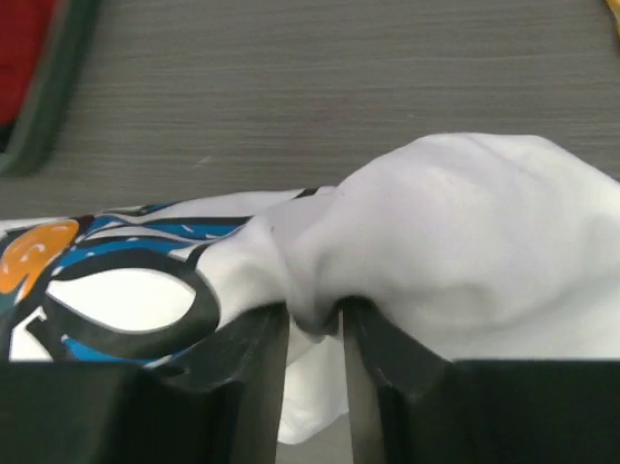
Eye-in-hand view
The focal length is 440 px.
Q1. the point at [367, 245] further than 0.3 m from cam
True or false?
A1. false

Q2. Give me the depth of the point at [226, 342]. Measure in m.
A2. 0.091 m

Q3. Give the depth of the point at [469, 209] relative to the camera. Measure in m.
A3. 0.136 m

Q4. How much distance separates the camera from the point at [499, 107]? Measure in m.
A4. 0.447 m

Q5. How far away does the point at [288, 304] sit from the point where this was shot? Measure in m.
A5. 0.125 m

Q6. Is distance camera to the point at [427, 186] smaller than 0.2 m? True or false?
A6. true

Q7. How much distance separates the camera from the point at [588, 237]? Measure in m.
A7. 0.143 m

